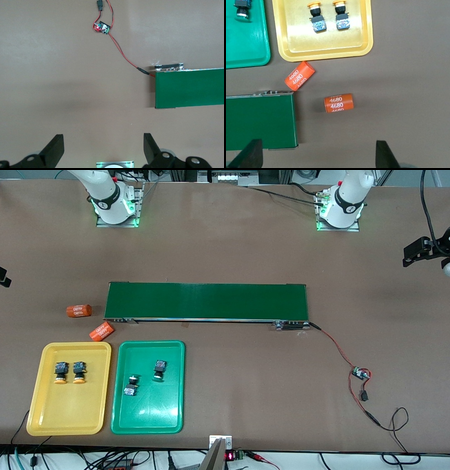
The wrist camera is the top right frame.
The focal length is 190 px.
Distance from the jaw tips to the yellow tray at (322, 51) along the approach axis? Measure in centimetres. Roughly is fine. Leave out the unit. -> 41
